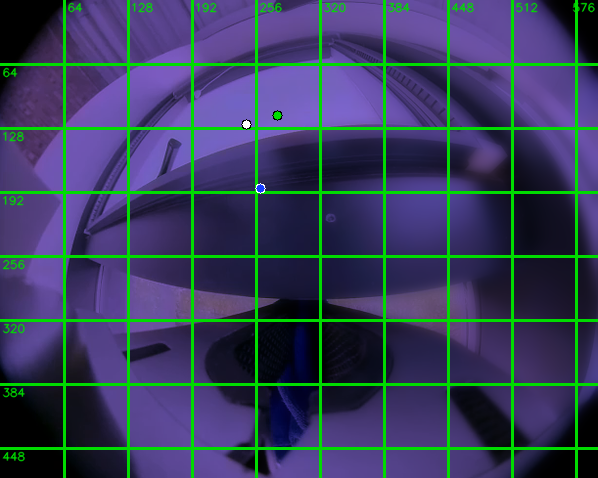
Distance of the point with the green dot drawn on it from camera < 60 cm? yes
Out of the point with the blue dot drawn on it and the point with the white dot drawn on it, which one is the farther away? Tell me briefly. The point with the white dot drawn on it is farther.
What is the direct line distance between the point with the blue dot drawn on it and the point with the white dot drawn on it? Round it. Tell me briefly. About 26 cm apart.
